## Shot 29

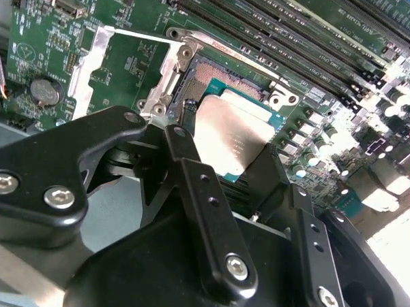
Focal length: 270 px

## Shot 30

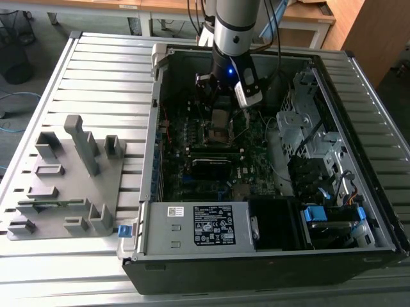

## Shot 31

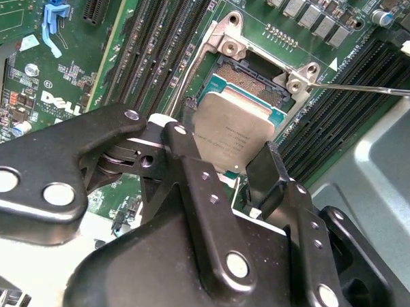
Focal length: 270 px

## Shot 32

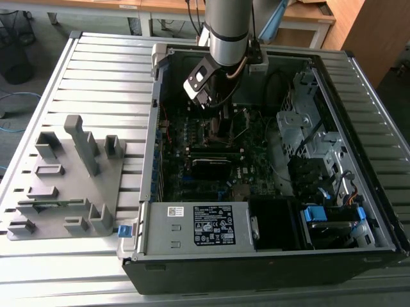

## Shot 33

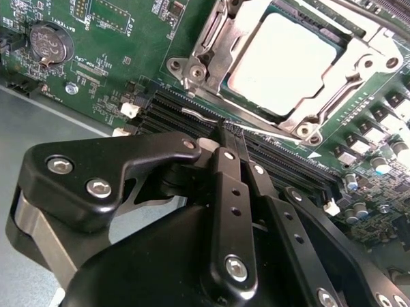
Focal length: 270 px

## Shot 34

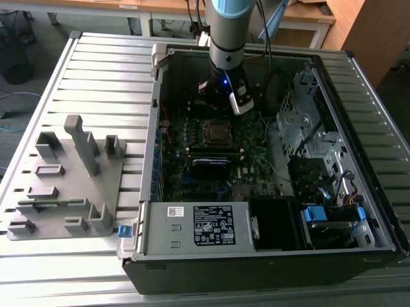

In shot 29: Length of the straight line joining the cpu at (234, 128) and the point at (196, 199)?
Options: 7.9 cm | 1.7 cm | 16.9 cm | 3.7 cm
7.9 cm

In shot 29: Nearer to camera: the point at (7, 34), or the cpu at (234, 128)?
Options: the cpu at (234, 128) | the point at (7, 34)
the cpu at (234, 128)

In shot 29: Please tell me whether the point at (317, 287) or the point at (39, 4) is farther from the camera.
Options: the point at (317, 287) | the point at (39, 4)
the point at (39, 4)

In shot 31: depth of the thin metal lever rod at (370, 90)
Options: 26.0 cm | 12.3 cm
12.3 cm

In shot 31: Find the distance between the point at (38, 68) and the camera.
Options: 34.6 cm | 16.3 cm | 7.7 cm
16.3 cm

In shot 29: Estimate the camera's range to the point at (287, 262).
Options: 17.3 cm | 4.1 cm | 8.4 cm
8.4 cm

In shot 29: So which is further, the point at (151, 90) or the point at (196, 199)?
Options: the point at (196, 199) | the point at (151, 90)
the point at (151, 90)

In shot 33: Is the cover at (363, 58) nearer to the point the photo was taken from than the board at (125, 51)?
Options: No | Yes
Yes

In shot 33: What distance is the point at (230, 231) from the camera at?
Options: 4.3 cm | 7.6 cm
7.6 cm

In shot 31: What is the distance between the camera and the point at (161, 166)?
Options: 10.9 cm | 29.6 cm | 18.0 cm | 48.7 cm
10.9 cm

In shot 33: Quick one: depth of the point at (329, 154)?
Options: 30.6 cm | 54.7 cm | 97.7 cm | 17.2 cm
17.2 cm

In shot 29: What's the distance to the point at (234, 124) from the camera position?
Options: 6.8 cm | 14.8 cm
14.8 cm

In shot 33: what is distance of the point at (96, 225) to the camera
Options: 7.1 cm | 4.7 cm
7.1 cm

